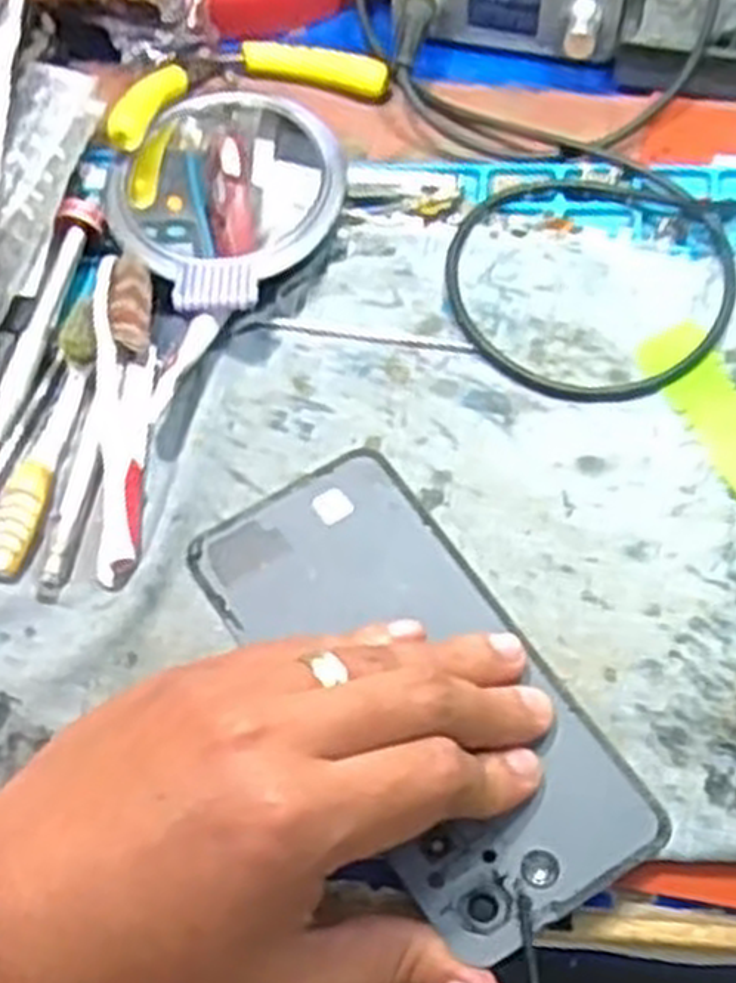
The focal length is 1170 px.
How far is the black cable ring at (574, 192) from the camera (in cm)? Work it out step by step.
Edge pixels: (444, 287), (735, 287)
Real size ≈ 9.9 cm
Size in the image = 735 - 444 = 291 px
Depth = focal length · real size / size in the image = 1170 · 9.9 / 291 = 39.8 cm
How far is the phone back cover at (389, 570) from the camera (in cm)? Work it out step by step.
Edge pixels: (279, 489), (579, 908)
Real size ≈ 15.0 cm
Size in the image = √((579 - 279)² + (908 - 489)²) = 515 px
Depth = focal length · real size / size in the image = 1170 · 15.0 / 515 = 34.1 cm
